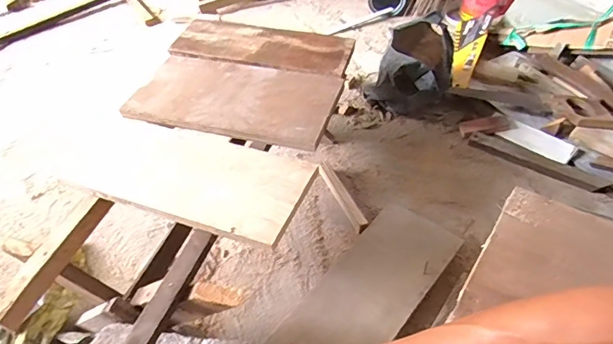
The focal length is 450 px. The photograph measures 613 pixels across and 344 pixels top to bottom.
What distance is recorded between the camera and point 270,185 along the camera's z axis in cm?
61.4

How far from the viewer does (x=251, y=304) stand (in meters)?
0.714

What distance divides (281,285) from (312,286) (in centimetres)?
5.1

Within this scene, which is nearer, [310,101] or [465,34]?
[310,101]

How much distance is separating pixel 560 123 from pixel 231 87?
66.4 centimetres

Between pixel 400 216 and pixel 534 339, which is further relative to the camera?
pixel 400 216

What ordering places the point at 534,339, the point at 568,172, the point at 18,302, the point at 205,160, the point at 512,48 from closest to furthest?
the point at 534,339 → the point at 18,302 → the point at 205,160 → the point at 568,172 → the point at 512,48

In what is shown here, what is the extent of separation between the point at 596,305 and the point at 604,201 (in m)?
0.625

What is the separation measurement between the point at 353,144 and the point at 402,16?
1.918 ft

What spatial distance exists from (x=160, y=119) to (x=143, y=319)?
1.126 ft

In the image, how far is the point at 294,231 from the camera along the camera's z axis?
81.4 centimetres

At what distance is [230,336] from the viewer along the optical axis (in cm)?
67.6

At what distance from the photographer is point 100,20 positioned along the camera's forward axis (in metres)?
1.474

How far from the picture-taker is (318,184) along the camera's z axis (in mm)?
885

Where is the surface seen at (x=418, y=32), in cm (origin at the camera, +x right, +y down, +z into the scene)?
(25.3, -31.6, 101.7)

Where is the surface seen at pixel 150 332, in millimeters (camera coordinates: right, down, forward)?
(-170, 175, 489)

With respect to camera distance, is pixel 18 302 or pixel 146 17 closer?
pixel 18 302

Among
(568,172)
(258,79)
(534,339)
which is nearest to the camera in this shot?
(534,339)

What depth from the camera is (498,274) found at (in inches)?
19.62

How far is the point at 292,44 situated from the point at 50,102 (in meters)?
0.698

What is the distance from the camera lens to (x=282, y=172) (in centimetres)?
62.6

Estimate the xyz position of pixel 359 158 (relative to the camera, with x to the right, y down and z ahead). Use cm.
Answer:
(10.9, -2.7, 93.3)

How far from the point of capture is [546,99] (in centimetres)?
97.8
